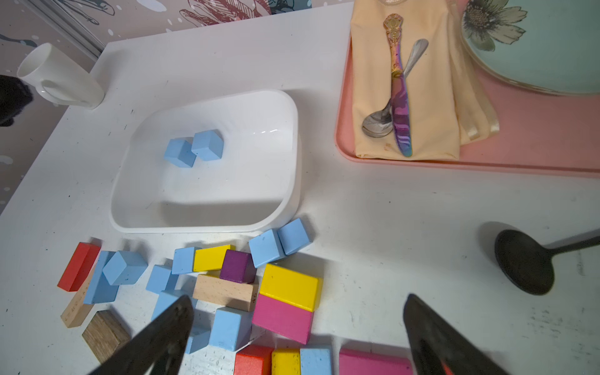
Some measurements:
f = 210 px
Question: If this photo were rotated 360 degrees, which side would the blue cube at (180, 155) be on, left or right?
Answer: left

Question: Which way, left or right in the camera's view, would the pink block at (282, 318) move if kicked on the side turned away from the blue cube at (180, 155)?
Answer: left

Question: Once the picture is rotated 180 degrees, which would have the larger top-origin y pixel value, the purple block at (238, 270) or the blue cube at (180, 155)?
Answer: the blue cube

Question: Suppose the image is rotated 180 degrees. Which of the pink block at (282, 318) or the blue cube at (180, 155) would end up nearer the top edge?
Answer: the pink block

